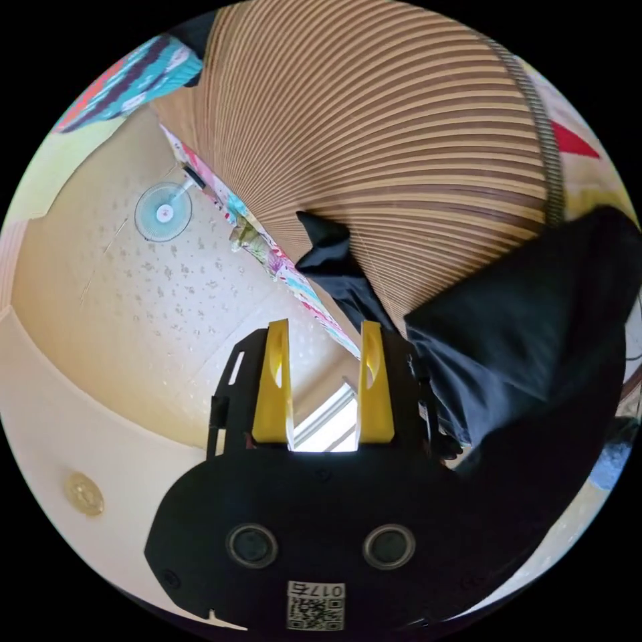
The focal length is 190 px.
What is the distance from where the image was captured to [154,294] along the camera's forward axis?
1.002m

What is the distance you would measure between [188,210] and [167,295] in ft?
2.038

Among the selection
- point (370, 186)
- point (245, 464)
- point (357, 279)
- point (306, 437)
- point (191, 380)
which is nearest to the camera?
point (245, 464)

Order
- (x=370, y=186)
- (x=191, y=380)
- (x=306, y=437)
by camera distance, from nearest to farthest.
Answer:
(x=370, y=186)
(x=191, y=380)
(x=306, y=437)

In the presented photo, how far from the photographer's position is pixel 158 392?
4.245ft

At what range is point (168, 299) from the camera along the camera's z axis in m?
1.074

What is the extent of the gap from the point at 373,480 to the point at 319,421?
2.303 m

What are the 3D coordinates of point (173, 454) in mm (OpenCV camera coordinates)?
(-1768, 1517, 1496)

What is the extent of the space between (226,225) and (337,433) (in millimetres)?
2313

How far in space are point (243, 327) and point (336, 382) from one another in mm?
1169

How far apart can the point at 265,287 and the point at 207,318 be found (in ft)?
1.687

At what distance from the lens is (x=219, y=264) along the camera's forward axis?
115.0 centimetres

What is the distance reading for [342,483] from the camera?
41 millimetres

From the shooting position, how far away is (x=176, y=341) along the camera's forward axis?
4.010 ft

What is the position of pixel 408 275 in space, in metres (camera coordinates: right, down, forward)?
(0.103, -0.061, 0.202)

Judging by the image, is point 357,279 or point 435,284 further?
point 357,279

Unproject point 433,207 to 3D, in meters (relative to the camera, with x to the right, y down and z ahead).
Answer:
(0.084, -0.090, 0.108)

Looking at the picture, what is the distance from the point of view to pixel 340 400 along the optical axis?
6.807ft

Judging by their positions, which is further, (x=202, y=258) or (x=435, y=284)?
(x=202, y=258)

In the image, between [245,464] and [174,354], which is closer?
[245,464]

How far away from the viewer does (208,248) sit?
1.065 metres

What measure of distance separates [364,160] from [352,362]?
1.999 m

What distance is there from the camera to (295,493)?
0.039 m
